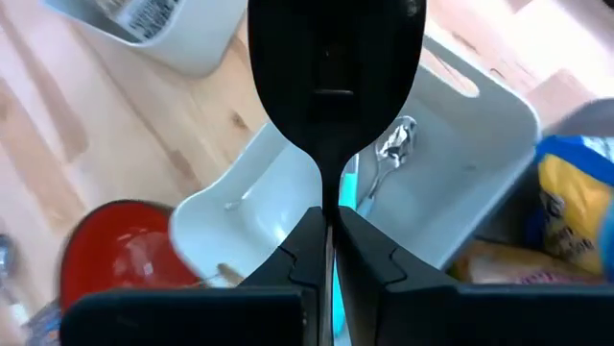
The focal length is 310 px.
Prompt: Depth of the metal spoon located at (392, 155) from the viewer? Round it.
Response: Depth: 24 cm.

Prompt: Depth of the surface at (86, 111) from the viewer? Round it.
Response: Depth: 31 cm.

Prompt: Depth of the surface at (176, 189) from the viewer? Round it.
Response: Depth: 29 cm.

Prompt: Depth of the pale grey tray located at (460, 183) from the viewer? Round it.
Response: Depth: 24 cm.

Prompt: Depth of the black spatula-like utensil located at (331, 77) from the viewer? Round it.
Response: Depth: 9 cm.

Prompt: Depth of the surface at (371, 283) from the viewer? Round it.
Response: Depth: 7 cm.

